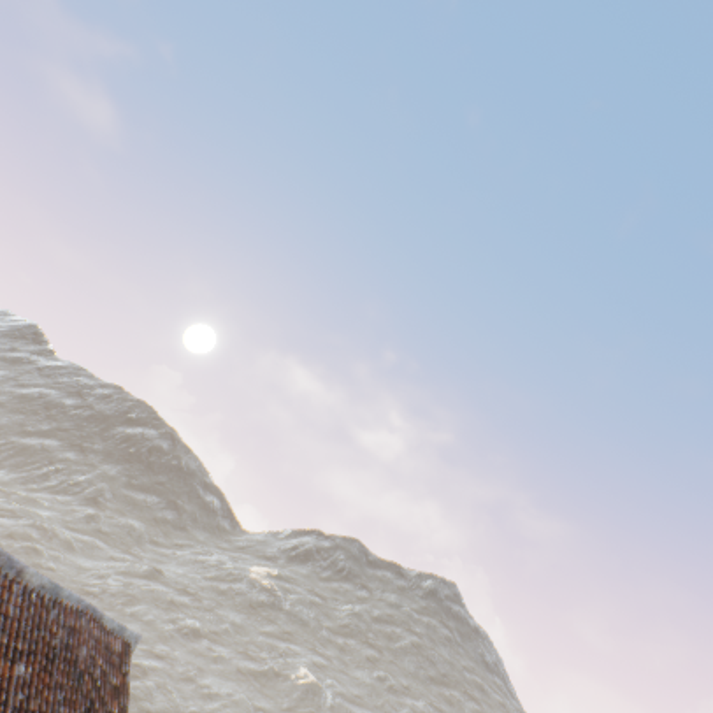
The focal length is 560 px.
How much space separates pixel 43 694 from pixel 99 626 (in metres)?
2.36

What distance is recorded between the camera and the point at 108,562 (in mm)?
73869

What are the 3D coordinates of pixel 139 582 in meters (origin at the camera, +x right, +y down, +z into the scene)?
(-23.95, 26.02, 70.19)

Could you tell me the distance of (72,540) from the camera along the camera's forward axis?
74.6 meters

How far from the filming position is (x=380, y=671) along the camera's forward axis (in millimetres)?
77933

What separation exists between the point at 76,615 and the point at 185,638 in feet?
182

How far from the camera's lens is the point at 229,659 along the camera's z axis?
60924 mm

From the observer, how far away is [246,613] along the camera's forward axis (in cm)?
7598

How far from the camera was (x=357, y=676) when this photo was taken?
73.3 m

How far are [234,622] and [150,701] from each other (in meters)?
26.7

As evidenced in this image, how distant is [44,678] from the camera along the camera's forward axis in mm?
10364

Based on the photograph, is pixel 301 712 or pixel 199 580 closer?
pixel 301 712

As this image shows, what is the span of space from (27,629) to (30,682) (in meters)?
0.80

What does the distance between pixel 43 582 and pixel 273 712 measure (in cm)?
5274

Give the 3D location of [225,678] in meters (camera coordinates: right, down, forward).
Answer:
(-11.43, 30.19, 55.99)

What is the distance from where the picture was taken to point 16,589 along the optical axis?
33.1 ft

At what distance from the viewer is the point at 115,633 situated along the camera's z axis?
43.9 ft

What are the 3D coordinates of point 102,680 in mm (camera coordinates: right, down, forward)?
(-4881, 6483, 12340)

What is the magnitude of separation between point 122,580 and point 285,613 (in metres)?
23.5
